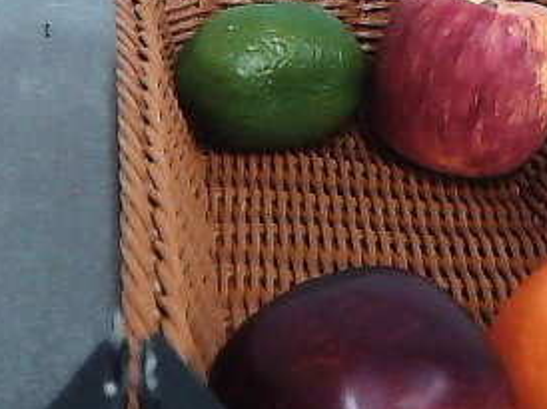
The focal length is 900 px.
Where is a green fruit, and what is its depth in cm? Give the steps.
Position in the image: (272, 72)
Edge pixels: (267, 2), (276, 149)
Span in the image = √((276 − 267)² + (149 − 2)²) = 147 px
Actual span ≈ 5.7 cm
Distance from the camera = focal length × actual span ÷ span in the image = 900 × 5.7 ÷ 147 = 34.9 cm
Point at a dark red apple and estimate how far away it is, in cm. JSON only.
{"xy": [372, 390], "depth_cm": 19.2}
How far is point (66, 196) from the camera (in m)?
0.348
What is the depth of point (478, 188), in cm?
36.2
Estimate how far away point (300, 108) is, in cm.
34.6
